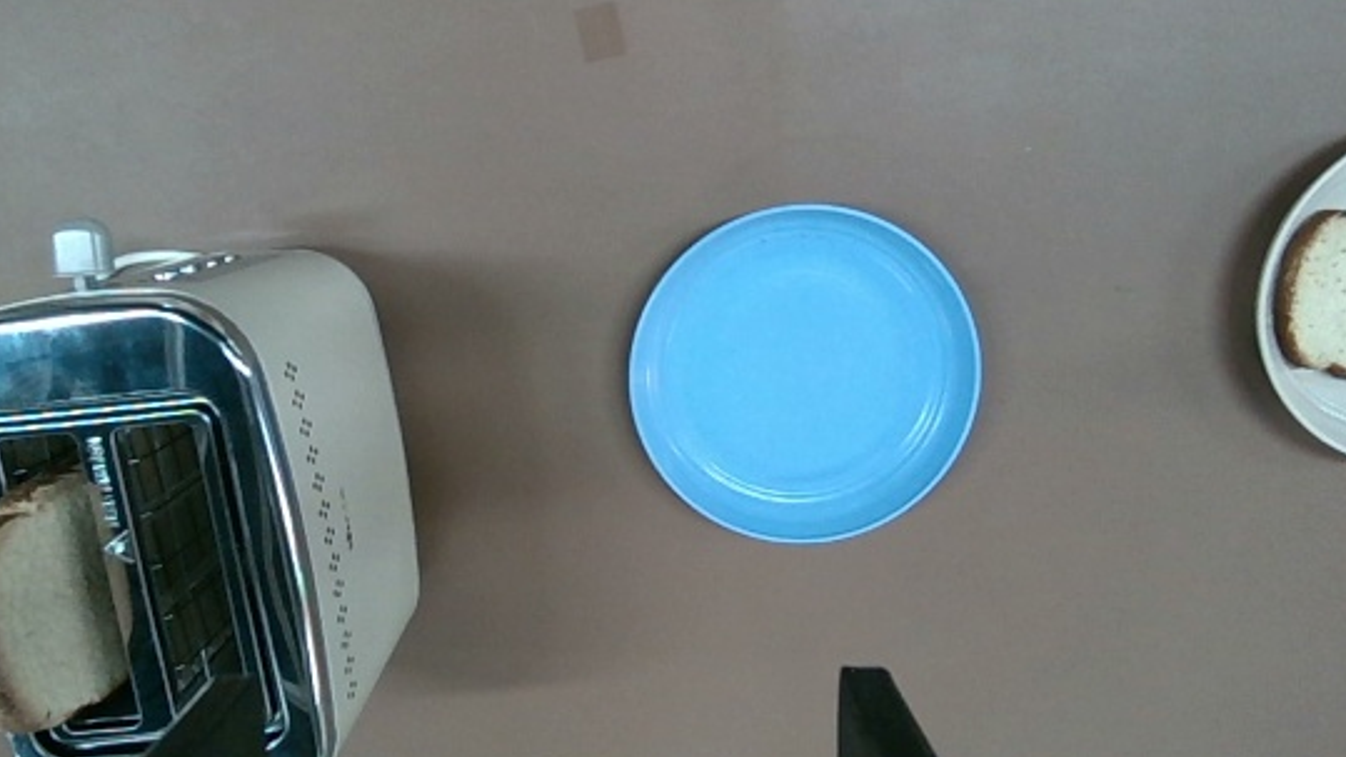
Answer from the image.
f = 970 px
Which half of the photo could you skip when looking for the toaster, left or right?
a: right
b: left
a: right

Imagine arms parked at each side of the frame. Which arm, right or left, would need to stretch more to reach the toaster?
a: right
b: left
a: right

